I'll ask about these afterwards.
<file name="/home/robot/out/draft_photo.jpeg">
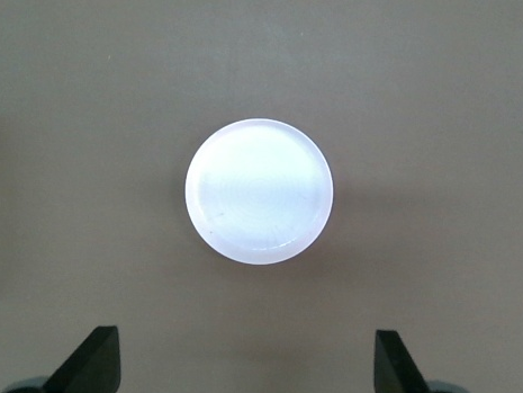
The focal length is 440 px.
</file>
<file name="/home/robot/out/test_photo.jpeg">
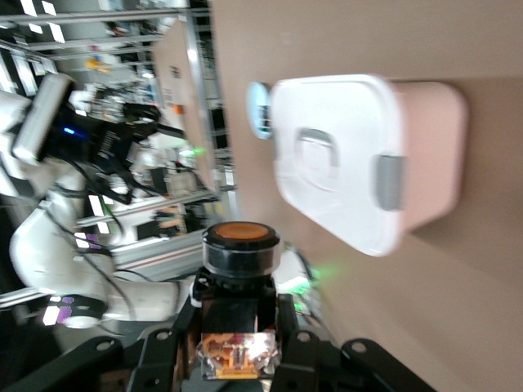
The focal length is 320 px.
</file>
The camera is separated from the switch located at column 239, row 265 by 13.1 cm.
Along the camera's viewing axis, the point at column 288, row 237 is 111.3 cm out.
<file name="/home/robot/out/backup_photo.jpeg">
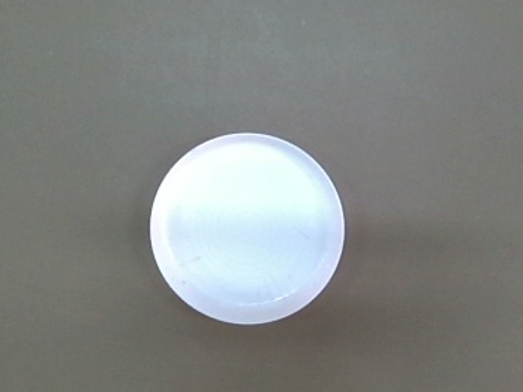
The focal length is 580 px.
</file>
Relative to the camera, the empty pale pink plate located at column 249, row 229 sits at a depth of 55.5 cm.
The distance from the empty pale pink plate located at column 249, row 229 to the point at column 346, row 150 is 12.0 cm.
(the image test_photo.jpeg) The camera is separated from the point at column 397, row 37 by 48.0 cm.
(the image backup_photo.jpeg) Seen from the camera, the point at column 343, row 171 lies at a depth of 55.2 cm.
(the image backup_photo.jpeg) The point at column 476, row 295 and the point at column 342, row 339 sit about 13.9 cm from each other.
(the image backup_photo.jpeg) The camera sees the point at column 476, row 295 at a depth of 56.1 cm.
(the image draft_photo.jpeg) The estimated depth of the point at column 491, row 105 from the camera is 52.5 cm.
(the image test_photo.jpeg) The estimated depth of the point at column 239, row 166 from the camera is 147.4 cm.
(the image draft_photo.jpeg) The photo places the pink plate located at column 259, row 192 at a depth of 55.3 cm.
